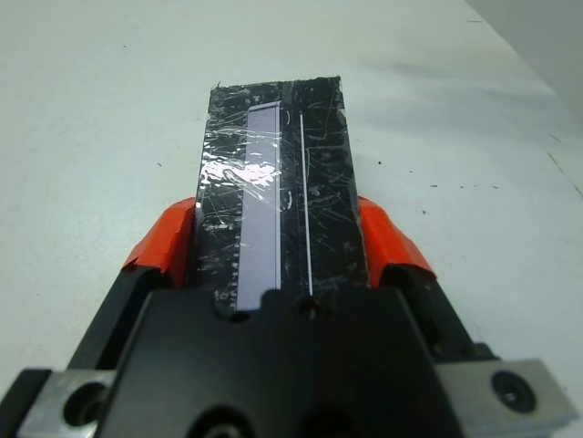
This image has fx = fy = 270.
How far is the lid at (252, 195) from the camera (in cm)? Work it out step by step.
Actual span ≈ 6.4 cm
Edge pixels: (196, 204), (353, 181)
Apparent span = √((353 - 196)² + (204 - 181)²) = 159 px
Depth = focal length × actual span / apparent span = 270 × 6.4 / 159 = 10.9 cm
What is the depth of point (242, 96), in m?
0.135
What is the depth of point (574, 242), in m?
0.134
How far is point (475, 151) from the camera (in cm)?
17.2
